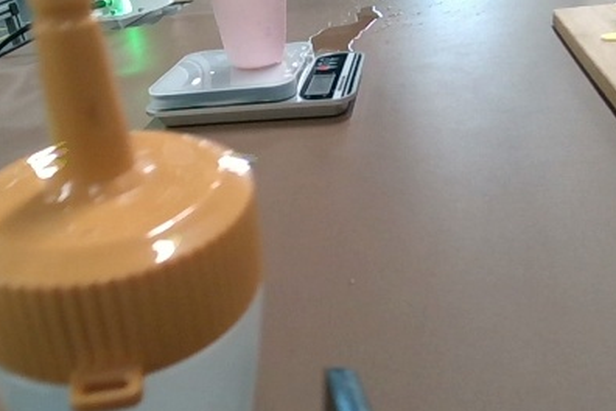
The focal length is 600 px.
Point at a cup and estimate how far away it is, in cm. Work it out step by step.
Pixel: (251, 14)
Opposite edges: (217, 18), (285, 18)
Apparent size = 285 - 217 = 68 px
Real size ≈ 6.5 cm
Depth = focal length · real size / apparent size = 600 · 6.5 / 68 = 57.4 cm
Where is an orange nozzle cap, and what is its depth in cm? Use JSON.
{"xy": [103, 240], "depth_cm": 9.3}
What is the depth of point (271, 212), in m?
0.407
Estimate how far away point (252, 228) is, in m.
0.102
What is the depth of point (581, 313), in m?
0.276
